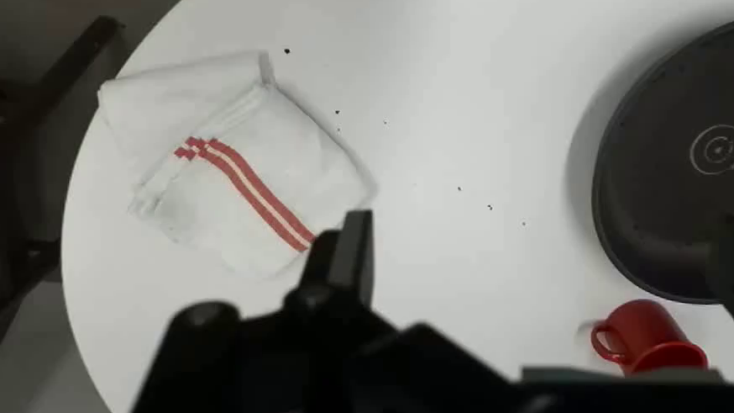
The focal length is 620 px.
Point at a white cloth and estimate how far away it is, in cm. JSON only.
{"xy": [253, 182], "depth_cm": 57.9}
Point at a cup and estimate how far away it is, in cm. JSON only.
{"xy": [637, 338], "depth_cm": 68.9}
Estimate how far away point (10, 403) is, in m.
1.121
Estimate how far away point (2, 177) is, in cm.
83.8
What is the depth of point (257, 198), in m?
0.587
